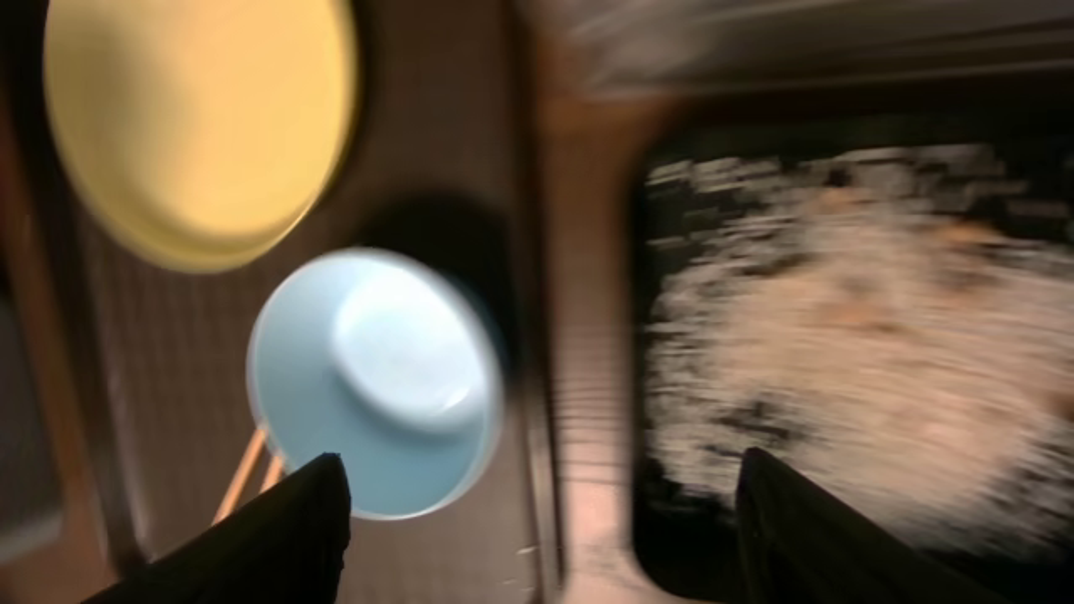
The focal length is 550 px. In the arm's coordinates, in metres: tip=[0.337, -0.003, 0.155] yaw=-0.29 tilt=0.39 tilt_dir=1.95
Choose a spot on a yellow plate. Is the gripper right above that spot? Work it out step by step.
Yellow plate: pixel (203, 86)
Spot straight below the gripper: (621, 333)
Error right in the picture ≈ -0.221 m
Error up in the picture ≈ 0.123 m
Picture right, in the arm's axes = (cos(yaw), sin(yaw)) = (cos(-0.29), sin(-0.29)) = (0.958, -0.286)
Picture up, in the arm's axes = (-sin(yaw), cos(yaw)) = (0.286, 0.958)
Move = error right × picture right + error up × picture up = -0.221 × (0.958, -0.286) + 0.123 × (0.286, 0.958) = (-0.177, 0.181) m
Goal = tip + move = (0.337, -0.003) + (-0.177, 0.181) = (0.160, 0.178) m
Distance to move = √((-0.177)² + 0.181²) = 0.253 m
Lined up (within 0.02 m)? 0.253 ≥ 0.02, so no
